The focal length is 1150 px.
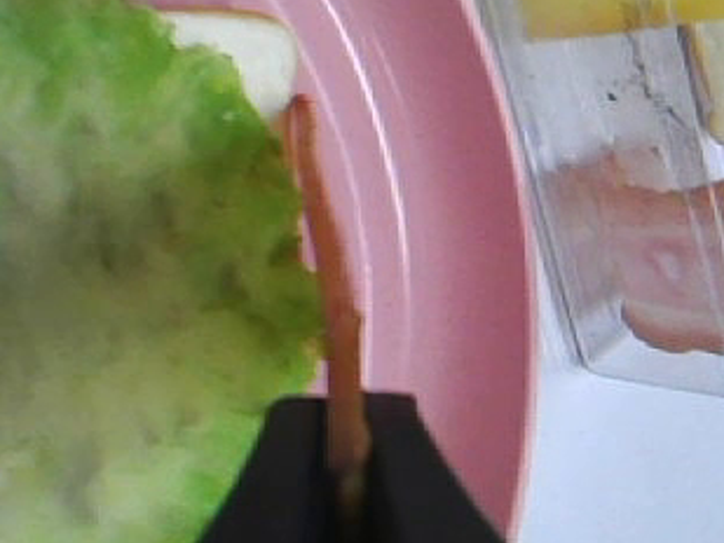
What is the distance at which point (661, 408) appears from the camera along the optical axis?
0.359 m

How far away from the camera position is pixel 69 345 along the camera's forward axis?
162mm

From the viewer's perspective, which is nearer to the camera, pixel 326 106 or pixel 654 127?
pixel 326 106

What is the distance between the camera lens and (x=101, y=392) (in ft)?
0.548

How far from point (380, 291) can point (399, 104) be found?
0.040 m

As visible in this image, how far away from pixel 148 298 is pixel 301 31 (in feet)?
0.256

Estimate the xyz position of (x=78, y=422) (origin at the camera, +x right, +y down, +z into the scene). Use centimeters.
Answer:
(-4.0, 2.1, 16.5)

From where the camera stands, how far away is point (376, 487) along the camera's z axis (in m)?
0.098

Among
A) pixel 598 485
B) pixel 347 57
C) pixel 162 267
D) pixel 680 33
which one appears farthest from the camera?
pixel 598 485

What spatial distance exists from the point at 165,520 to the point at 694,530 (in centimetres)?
23.8

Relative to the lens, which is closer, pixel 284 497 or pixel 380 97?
pixel 284 497

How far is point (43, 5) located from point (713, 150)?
27.1cm

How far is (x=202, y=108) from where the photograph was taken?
0.595 ft

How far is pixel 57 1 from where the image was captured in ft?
0.535

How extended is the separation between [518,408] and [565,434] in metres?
0.079

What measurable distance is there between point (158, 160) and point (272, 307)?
0.034m

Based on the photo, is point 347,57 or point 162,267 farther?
point 347,57

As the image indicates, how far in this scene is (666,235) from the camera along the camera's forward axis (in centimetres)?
28.5

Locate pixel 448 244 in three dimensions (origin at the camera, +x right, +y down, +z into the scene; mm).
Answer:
(18, -6, 247)

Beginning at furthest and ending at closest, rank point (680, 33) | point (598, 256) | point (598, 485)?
point (598, 485) → point (598, 256) → point (680, 33)

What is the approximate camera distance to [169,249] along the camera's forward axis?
0.572ft

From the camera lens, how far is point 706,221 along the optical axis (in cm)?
27.3

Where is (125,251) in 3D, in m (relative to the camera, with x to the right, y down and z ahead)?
(-0.034, -0.003, 0.168)
